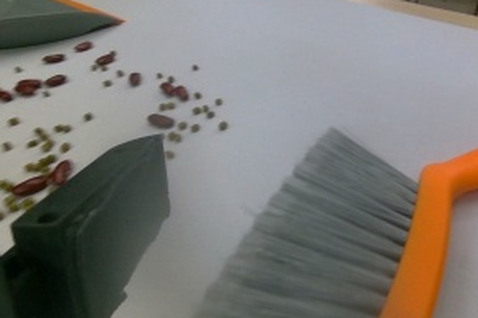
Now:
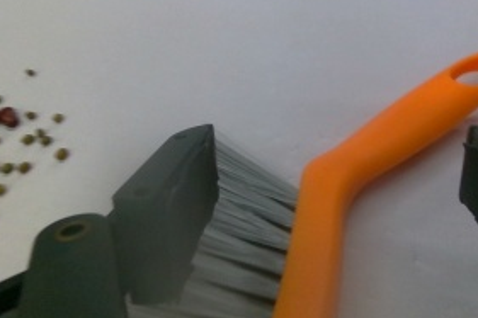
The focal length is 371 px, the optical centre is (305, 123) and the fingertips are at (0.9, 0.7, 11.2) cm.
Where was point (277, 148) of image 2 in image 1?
[390, 158]
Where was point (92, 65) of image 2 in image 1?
[242, 72]
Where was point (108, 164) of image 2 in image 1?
[257, 139]
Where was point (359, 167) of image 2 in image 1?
[463, 177]
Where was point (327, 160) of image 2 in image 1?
[438, 167]
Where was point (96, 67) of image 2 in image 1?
[245, 74]
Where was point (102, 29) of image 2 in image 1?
[249, 50]
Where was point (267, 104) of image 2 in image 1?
[381, 128]
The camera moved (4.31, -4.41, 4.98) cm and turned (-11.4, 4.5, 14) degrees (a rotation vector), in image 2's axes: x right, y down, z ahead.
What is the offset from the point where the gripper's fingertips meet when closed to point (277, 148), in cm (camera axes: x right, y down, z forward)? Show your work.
Same point in image 1: (390, 158)
Lens distortion: small
Without the rotation = (390, 158) rotated by (11.4, -4.5, -14) degrees = (357, 67)
Parallax in y = 67 - 148 = -81 px
Pixels from centre = 67 - 123 = -56 px
Depth = (focal length × move down - pixels from centre × move ahead) / parallax = (371 × (-4.41) - (-56) × 4.98) / (-81) = (-1636.11 - (-278.88)) / (-81) = -1357.23 / (-81) = 16.8 cm
Right of the camera = (x - centre x) × depth / focal length = (277 - 305) × 16.8 / 371 = -1.3 cm
Down from the camera = (y - centre y) × depth / focal length = (148 - 123) × 16.8 / 371 = 1.1 cm
Offset = (right, down, depth) - fingertips = (-1.3, 1.1, 16.8) - (0.9, 0.7, 11.2) = (-2.2, 0.4, 5.6) cm
Would closing now pinch that exact spot? no
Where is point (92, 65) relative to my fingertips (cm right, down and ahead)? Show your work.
Same point in image 1: (242, 72)
Lens distortion: small
Without the rotation = (242, 72) rotated by (11.4, -4.5, -14) degrees = (188, 15)
Parallax in x = 188 - 92 = 96 px
Pixels from centre = 188 - 305 = -117 px
Depth = (focal length × move right - pixels from centre × move ahead) / parallax = (371 × 4.31 - (-117) × 4.98) / 96 = (1599.01 - (-582.66)) / 96 = 2181.67 / 96 = 22.7 cm
Right of the camera = (x - centre x) × depth / focal length = (92 - 305) × 22.7 / 371 = -13.0 cm
Down from the camera = (y - centre y) × depth / focal length = (65 - 123) × 22.7 / 371 = -3.5 cm
Offset = (right, down, depth) - fingertips = (-13.0, -3.5, 22.7) - (0.9, 0.7, 11.2) = (-13.9, -4.2, 11.5) cm
Would closing now pinch that exact spot? no
